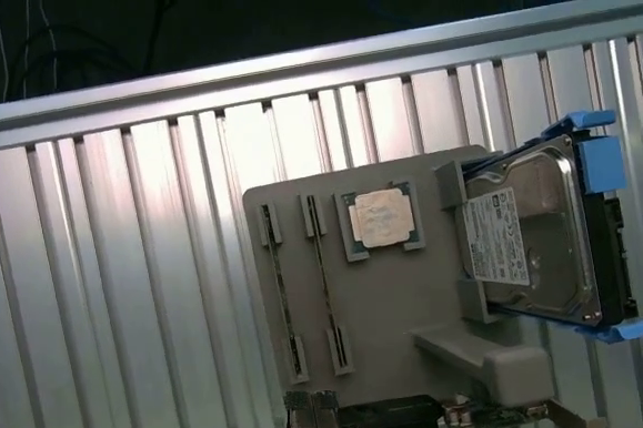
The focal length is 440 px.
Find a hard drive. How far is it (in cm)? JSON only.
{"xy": [540, 241], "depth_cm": 24.9}
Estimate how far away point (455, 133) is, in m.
0.369
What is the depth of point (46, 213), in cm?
36.3
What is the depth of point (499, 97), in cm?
37.0
